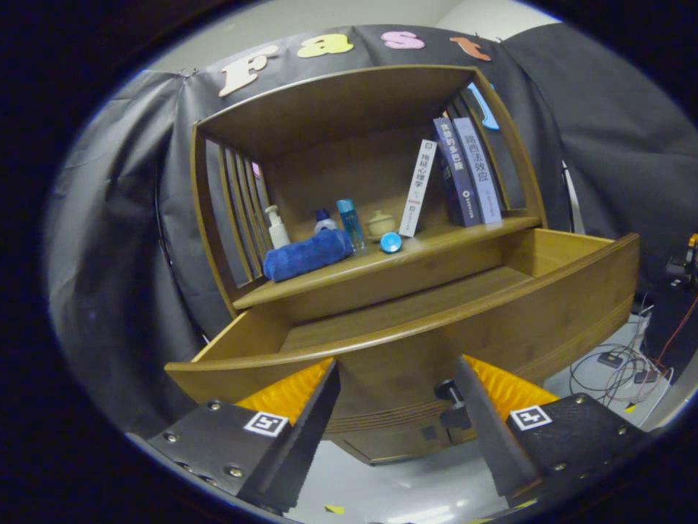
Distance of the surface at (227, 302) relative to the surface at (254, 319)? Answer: Approx. 0.055m
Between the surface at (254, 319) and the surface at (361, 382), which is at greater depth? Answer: The surface at (254, 319)
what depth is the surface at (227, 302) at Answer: Approx. 0.345m
